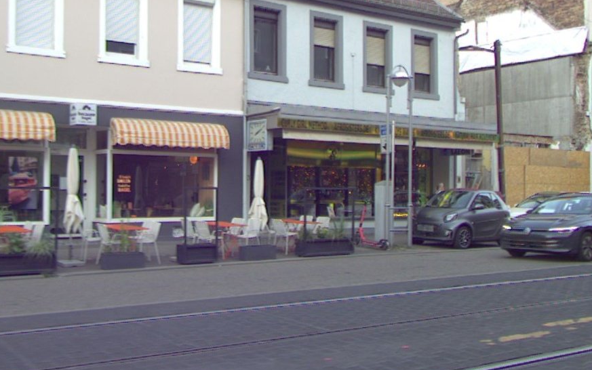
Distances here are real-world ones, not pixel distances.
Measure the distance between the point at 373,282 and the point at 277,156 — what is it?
10.9m

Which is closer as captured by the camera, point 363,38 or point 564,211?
point 564,211

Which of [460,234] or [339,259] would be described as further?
[460,234]

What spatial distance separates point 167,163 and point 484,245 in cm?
995

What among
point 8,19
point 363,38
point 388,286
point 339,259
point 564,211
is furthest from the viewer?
point 363,38

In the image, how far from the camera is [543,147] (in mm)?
28797

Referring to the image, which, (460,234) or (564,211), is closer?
(564,211)

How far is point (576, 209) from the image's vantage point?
1601 cm

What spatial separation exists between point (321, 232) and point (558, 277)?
5842mm

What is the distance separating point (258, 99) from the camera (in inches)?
774

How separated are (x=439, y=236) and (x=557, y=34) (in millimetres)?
16570

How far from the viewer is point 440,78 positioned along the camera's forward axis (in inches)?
981

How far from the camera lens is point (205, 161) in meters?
18.9

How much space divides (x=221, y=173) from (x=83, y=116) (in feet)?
15.1

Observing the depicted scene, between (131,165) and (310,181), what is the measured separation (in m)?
7.18

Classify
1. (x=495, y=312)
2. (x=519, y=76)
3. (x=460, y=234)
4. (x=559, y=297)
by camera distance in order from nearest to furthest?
(x=495, y=312) → (x=559, y=297) → (x=460, y=234) → (x=519, y=76)

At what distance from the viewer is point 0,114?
14435 mm

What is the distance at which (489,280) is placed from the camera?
34.5ft

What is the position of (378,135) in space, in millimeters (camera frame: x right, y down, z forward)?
(2132, -1273, 18526)

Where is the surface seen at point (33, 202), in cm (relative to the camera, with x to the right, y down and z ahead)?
(-638, 41, 1549)

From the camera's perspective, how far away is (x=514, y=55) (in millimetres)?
32638

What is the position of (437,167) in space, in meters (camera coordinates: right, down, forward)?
(4.95, -0.63, 25.23)

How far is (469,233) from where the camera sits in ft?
62.2
